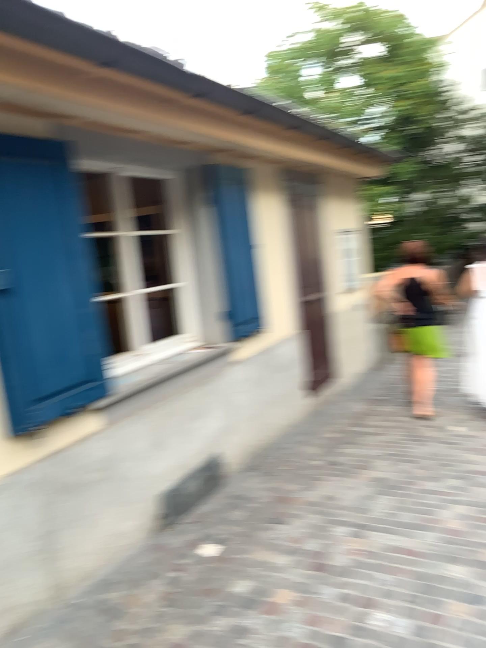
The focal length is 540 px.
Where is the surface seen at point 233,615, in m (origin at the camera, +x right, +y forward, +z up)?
(-0.05, 2.35, -1.27)

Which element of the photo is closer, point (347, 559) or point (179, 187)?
point (347, 559)

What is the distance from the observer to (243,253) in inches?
165

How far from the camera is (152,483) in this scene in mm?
3115

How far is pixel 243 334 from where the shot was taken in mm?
4168

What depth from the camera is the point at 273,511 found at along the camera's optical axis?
331cm

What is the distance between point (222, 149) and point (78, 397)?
85.6 inches

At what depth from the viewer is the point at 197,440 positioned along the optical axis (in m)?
3.58

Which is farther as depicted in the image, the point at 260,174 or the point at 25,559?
the point at 260,174

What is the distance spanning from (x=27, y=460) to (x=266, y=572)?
1.26 metres

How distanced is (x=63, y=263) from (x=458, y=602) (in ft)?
7.59

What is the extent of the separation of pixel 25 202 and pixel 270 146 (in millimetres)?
2326

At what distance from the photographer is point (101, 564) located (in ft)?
8.89

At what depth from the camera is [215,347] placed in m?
3.89

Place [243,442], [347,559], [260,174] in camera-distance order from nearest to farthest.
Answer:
[347,559], [243,442], [260,174]

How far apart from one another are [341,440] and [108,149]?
2961 millimetres

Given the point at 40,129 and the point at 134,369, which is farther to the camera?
the point at 134,369

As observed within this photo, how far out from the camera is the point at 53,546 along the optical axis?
2439mm

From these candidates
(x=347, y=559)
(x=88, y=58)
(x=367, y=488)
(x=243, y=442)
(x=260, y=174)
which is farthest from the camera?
(x=260, y=174)

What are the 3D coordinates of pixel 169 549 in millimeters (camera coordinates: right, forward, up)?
(-401, 2914, -1225)

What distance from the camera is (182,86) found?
275 centimetres

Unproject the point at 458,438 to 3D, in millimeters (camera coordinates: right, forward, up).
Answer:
(1757, 4434, -950)

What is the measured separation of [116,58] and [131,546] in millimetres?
2409
